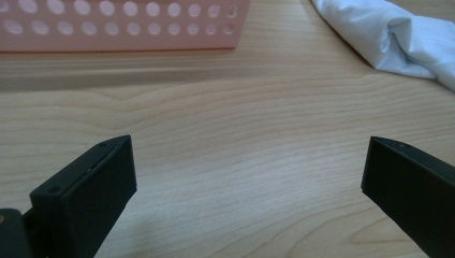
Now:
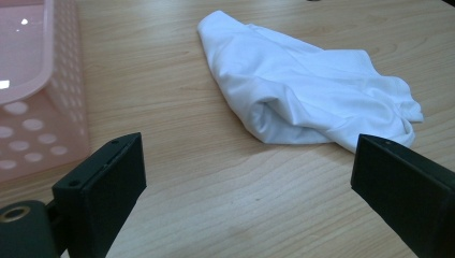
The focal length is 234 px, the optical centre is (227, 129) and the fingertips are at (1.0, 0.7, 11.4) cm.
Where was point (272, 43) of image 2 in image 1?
out of view
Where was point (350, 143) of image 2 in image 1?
[453, 78]
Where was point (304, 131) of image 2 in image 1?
[409, 64]
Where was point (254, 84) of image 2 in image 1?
[384, 10]
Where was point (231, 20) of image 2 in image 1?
out of view
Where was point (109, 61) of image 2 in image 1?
out of view
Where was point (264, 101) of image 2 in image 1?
[392, 24]
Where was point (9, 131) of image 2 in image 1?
out of view
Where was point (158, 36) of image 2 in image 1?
out of view
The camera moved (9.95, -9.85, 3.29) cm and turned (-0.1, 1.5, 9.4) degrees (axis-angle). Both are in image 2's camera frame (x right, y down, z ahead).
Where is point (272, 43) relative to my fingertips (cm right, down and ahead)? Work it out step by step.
Same point in image 1: out of view, so can't triangulate
Depth by eye ≈ 27.1 cm
Right of the camera = (x − centre x) × depth / focal length = (272 − 227) × 27.1 / 234 = 5.2 cm
Down from the camera = (y − centre y) × depth / focal length = (43 − 129) × 27.1 / 234 = -10.0 cm
Offset = (right, down, depth) − fingertips = (5.2, -10.0, 27.1) − (1.0, 0.7, 11.4) = (4.2, -10.7, 15.7) cm
Between the fingers? no
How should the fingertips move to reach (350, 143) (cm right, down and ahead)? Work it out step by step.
Same point in image 1: (453, 78)
Lens distortion: small
Without the rotation = (453, 78) rotated by (0.1, -1.5, -9.4) degrees = (431, 44)
Parallax in y = 44 − 143 = -99 px
Pixels from centre = 44 − 129 = -85 px
Depth = (focal length × move down − pixels from centre × move ahead) / parallax = (234 × (-9.85) − (-85) × 3.29) / (-99) = (-2304.9 − (-279.65)) / (-99) = -2025.25 / (-99) = 20.5 cm
Right of the camera = (x − centre x) × depth / focal length = (350 − 227) × 20.5 / 234 = 10.8 cm
Down from the camera = (y − centre y) × depth / focal length = (143 − 129) × 20.5 / 234 = 1.2 cm
Offset = (right, down, depth) − fingertips = (10.8, 1.2, 20.5) − (1.0, 0.7, 11.4) = (9.8, 0.5, 9.1) cm
Between the fingers? no
